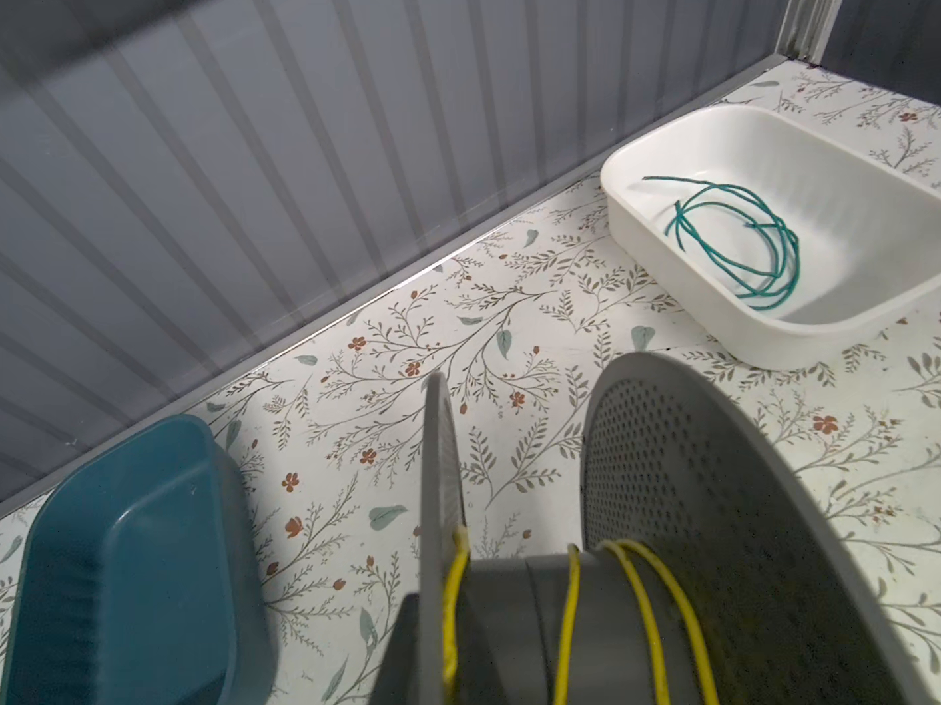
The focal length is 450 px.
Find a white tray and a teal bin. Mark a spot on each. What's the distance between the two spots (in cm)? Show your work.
White tray: at (888, 238), depth ≈ 34.6 cm
Teal bin: at (138, 666), depth ≈ 34.3 cm
Offset across the image ≈ 65.4 cm
Depth offset = 34.6 - 34.3 = 0.3 cm
Straight-line distance = sqrt(offset across the image^2 + depth offset^2) = sqrt(65.4^2 + 0.3^2) = 65.4 cm
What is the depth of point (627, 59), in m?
0.501
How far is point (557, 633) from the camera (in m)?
0.115
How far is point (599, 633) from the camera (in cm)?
11.4
